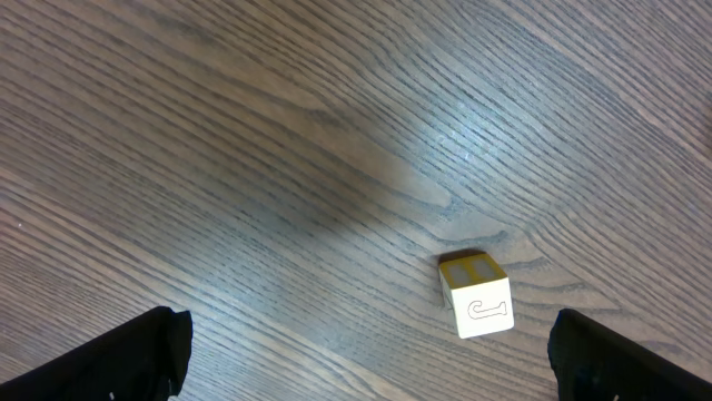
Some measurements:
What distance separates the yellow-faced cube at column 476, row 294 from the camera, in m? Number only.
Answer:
0.181
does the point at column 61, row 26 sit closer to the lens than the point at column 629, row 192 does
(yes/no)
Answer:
yes
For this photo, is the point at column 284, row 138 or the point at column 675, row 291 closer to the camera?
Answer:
point at column 284, row 138
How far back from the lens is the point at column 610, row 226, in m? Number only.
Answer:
0.205
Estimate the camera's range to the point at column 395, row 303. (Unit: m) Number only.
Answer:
0.216
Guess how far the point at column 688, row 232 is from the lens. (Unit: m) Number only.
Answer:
0.207
